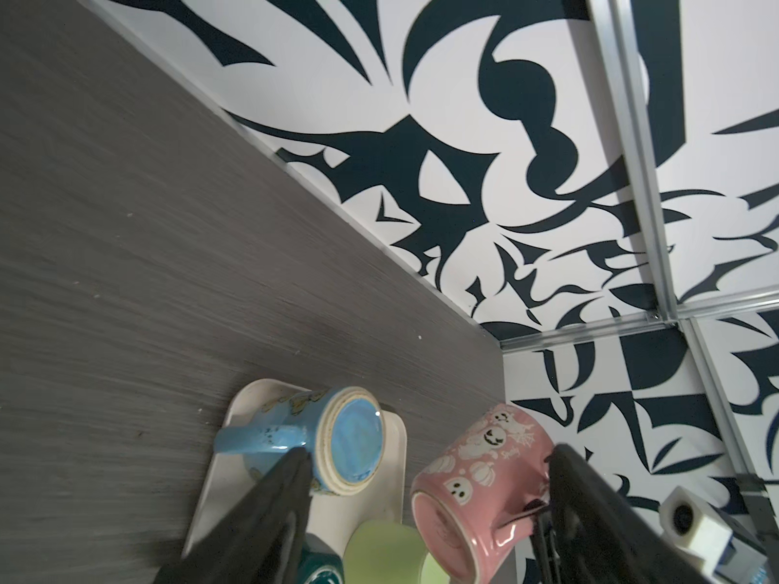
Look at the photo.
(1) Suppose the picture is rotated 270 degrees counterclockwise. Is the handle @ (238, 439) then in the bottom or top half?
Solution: Top
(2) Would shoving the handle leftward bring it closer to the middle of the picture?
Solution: No
